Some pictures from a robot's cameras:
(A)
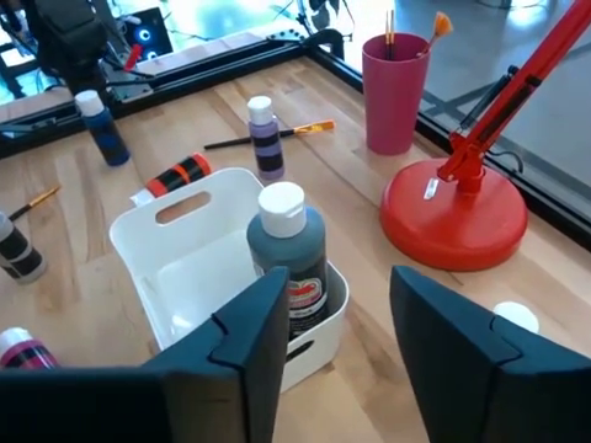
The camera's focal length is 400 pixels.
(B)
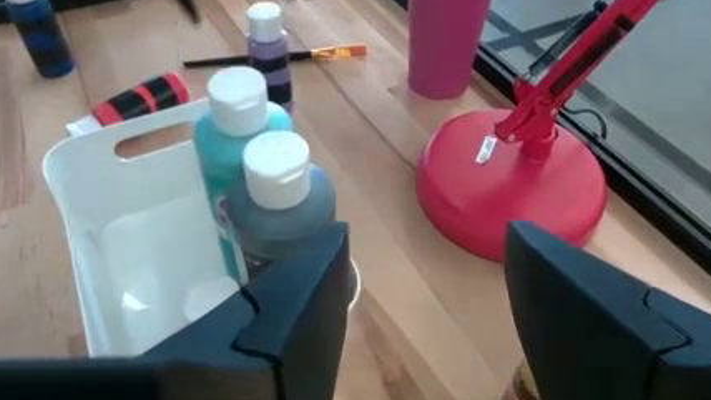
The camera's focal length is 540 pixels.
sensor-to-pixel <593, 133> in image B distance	17.8 inches
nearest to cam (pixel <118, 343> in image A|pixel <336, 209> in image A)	Pixel <118, 343> in image A
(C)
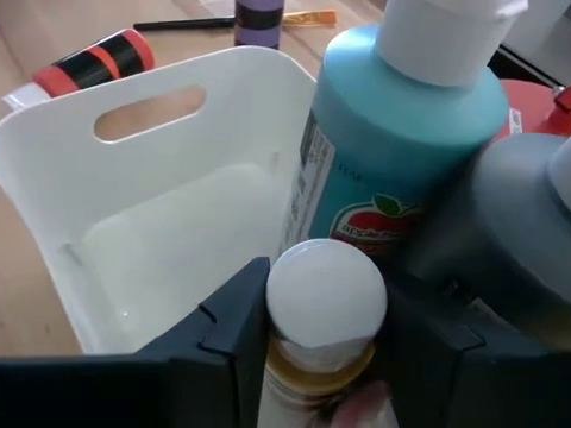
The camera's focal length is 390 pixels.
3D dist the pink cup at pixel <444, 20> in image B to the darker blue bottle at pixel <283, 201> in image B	11.2 inches
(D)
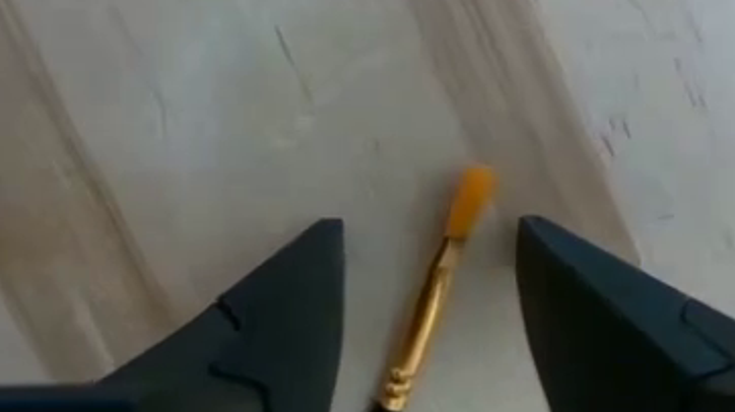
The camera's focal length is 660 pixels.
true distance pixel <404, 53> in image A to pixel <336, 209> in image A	8.0 inches
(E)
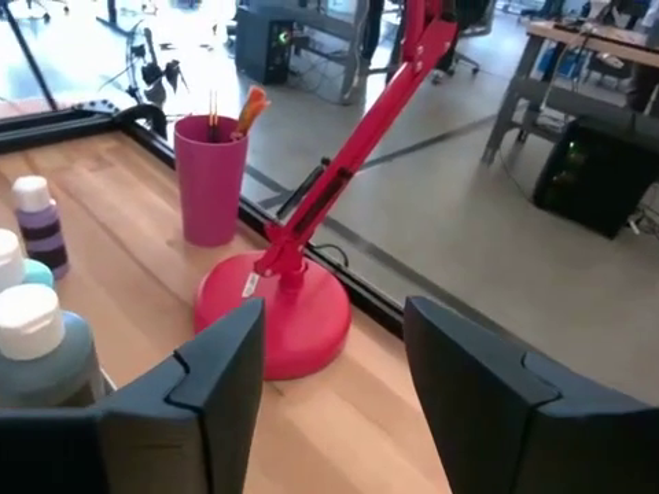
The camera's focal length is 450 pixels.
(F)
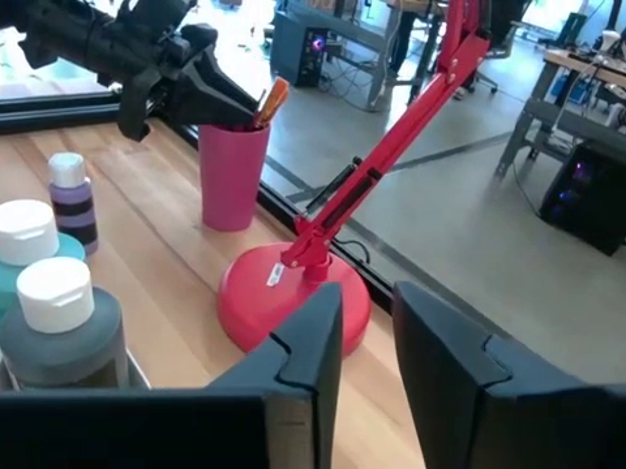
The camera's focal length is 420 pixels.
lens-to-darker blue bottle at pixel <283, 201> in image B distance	9.0 inches
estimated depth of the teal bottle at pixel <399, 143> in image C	3.4 inches
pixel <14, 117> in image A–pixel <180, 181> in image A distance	15.6 inches
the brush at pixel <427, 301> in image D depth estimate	4.3 inches
